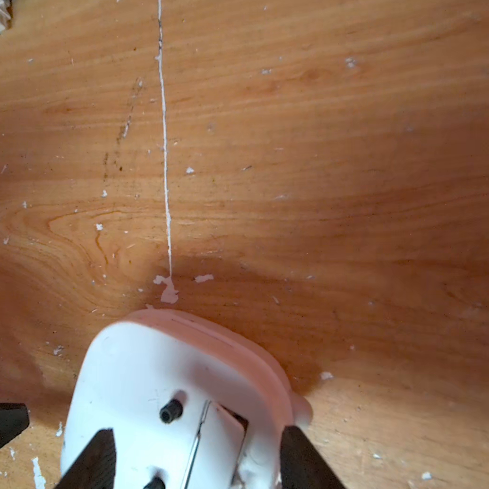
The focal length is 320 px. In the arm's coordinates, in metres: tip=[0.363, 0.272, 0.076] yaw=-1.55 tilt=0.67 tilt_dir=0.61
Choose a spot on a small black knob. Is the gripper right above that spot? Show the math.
Small black knob: pixel (173, 408)
Going straight down, the gripper lands at: (223, 422)
Offset right in the picture ~ -0.018 m
Offset up in the picture ~ 0.003 m
Picture right, in the arm's axes = (cos(yaw), sin(yaw)) = (cos(-1.55), sin(-1.55)) = (0.021, -1.000)
Picture up, in the arm's axes = (-sin(yaw), cos(yaw)) = (1.000, 0.021)
Move = offset right * picture right + offset up * picture up = -0.018 * (0.021, -1.000) + 0.003 * (1.000, 0.021) = (0.003, 0.018) m
Target = tip + move = (0.363, 0.272) + (0.003, 0.018) = (0.366, 0.290) m
Length of the move = sqrt(0.003**2 + 0.018**2) = 0.018 m
Lined up (within 0.02 m)? 0.018 < 0.02, so yes
